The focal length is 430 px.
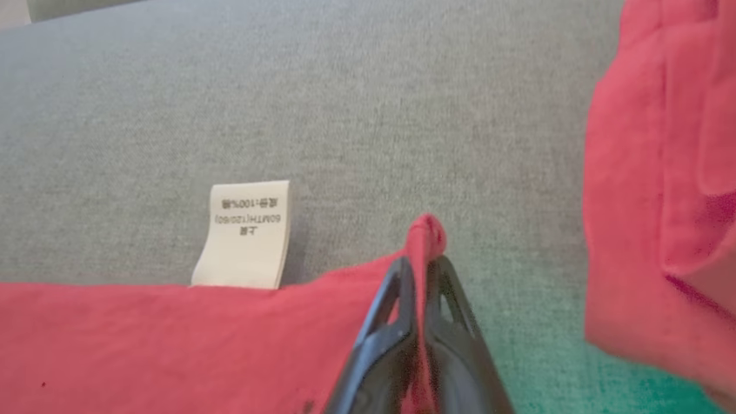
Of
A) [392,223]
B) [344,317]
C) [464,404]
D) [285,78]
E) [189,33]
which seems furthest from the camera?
[189,33]

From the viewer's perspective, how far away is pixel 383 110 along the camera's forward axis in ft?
0.526

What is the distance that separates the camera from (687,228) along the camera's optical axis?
73mm

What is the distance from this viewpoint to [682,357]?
0.065m

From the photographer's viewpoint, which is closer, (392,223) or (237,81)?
(392,223)

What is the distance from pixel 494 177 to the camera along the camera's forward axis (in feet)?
0.431

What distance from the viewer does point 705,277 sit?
0.065 meters

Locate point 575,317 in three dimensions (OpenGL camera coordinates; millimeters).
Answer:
(52, -28, -102)

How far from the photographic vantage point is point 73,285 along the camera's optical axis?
0.144 meters

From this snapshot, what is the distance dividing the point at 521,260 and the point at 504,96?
0.218 feet

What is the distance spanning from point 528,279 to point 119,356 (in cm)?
11.3

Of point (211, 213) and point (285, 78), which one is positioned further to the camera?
point (285, 78)

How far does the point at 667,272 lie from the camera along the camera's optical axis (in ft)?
0.232

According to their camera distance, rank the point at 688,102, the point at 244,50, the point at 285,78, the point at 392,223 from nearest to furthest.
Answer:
the point at 688,102
the point at 392,223
the point at 285,78
the point at 244,50

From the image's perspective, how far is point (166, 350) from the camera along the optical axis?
11.9 centimetres

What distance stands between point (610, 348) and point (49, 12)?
60.9 cm

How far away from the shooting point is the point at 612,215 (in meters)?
0.082

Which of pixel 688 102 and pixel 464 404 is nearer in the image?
pixel 464 404

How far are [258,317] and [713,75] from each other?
0.121m

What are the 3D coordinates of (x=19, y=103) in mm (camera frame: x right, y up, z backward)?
(-173, 52, -231)

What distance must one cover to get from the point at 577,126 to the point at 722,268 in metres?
0.082

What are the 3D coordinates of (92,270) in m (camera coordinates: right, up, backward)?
(-0.090, -0.021, -0.149)

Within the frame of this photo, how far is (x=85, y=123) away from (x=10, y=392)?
0.120 metres
